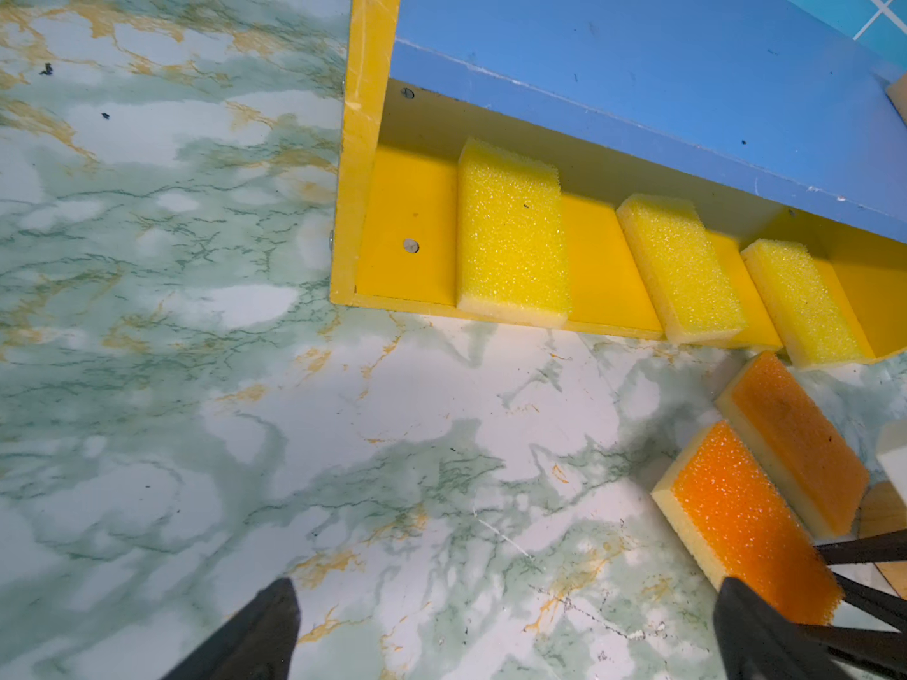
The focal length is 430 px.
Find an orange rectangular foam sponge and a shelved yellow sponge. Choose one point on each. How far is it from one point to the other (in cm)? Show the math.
Orange rectangular foam sponge: pixel (806, 457), depth ≈ 31.3 cm
Shelved yellow sponge: pixel (806, 314), depth ≈ 37.0 cm
Offset across the image ≈ 11.1 cm
Depth offset = 37.0 − 31.3 = 5.7 cm
Straight-line distance = √(offset across the image² + depth offset²) = √(11.1² + 5.7²) = 12.5 cm
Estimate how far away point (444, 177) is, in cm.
29.4
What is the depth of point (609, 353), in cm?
30.4
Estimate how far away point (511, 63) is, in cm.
14.3
